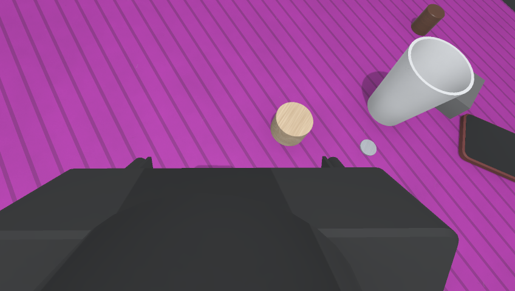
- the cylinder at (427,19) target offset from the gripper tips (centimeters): right 25.9, up 11.2, forward 26.5
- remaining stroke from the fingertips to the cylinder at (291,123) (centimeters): 11.9
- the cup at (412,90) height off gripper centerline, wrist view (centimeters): up 3.0
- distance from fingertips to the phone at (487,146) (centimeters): 34.5
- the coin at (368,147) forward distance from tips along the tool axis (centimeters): 14.3
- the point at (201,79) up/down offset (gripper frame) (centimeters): up 3.6
